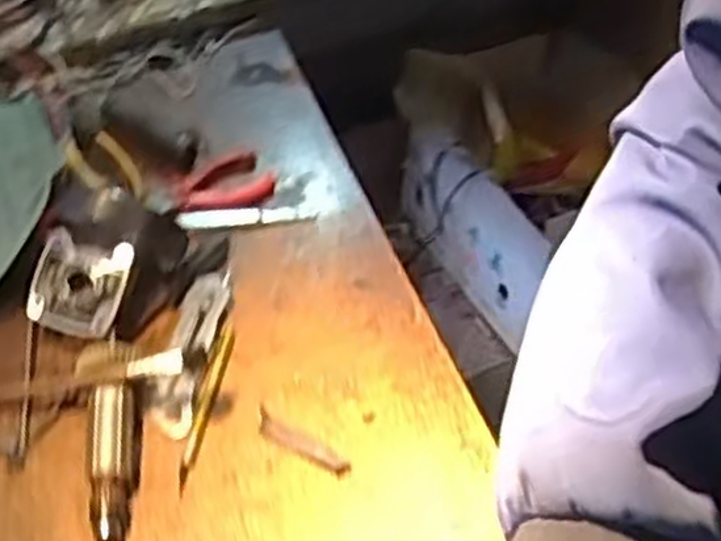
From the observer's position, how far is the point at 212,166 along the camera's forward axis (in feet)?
2.580

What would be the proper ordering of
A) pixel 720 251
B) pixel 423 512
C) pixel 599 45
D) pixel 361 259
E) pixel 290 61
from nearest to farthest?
pixel 720 251
pixel 423 512
pixel 361 259
pixel 290 61
pixel 599 45

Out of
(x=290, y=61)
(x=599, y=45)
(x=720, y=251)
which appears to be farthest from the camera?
(x=599, y=45)

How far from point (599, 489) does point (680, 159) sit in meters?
0.145

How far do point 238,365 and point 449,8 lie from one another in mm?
1171

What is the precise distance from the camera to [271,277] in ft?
2.361

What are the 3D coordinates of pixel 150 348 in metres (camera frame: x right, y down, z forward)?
(-0.154, 0.057, 0.671)

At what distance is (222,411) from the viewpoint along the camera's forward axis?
64.3cm

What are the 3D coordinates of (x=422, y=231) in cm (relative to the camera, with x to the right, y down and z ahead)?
(10.4, -6.4, 171.7)

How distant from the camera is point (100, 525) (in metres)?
0.567

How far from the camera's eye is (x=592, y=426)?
355mm

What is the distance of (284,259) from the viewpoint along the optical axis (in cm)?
73.2

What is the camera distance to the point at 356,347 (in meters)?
0.689

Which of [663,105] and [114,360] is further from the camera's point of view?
[114,360]

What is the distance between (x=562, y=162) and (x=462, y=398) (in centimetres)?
87.1

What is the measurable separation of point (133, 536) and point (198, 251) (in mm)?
232

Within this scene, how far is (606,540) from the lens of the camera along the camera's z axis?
0.338m

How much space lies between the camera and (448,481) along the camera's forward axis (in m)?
0.624

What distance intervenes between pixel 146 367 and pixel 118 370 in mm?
19

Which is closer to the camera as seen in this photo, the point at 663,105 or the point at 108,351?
the point at 663,105

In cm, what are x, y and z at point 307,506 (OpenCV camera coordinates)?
(-3.5, 15.6, 60.8)

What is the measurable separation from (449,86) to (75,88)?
74.9 centimetres

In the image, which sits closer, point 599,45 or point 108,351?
point 108,351
